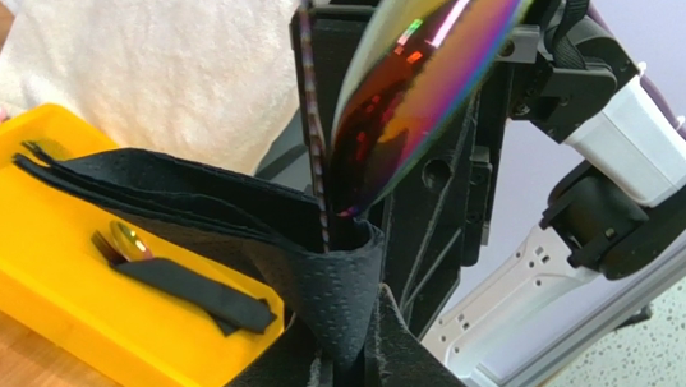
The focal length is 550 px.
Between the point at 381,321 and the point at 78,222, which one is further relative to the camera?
the point at 78,222

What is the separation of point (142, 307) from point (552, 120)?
1.539 feet

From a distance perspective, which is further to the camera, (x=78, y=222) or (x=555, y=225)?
(x=78, y=222)

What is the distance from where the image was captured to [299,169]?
2.126ft

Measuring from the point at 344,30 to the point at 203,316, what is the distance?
0.533 meters

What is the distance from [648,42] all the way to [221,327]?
653 mm

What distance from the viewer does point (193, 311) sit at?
629 mm

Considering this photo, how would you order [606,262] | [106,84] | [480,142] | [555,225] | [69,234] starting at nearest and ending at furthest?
1. [480,142]
2. [606,262]
3. [555,225]
4. [69,234]
5. [106,84]

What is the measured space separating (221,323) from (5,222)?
0.807 ft

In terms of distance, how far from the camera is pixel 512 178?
829mm

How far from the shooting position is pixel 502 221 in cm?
85.9

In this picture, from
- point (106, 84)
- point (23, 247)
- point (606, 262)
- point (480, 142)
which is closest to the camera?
point (480, 142)

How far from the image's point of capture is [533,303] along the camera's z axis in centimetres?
52.2

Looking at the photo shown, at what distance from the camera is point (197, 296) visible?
0.628m

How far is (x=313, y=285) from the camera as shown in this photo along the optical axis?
92 millimetres

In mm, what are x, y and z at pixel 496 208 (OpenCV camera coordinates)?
(239, 24, 854)

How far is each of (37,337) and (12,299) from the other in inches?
1.70

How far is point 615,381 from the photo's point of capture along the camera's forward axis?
230.4cm

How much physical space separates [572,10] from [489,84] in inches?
4.16

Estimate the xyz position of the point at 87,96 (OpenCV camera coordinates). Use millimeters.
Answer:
(-301, -114, 662)

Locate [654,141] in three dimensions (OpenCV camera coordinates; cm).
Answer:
(22.1, -3.7, 38.6)

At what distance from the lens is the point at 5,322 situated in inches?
19.14

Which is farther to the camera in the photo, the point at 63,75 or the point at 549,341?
the point at 549,341
